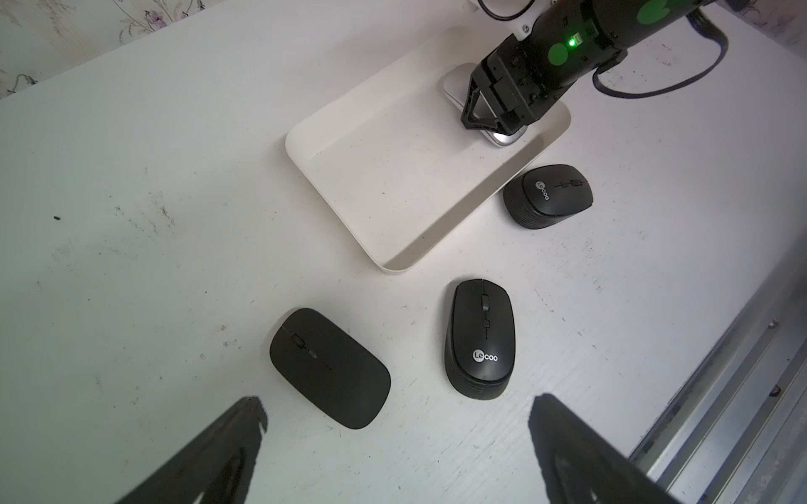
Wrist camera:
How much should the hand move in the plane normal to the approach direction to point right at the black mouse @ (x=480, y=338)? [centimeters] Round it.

right 7 centimeters, down 9 centimeters

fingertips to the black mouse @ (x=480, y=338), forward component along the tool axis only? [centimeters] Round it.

12 centimeters

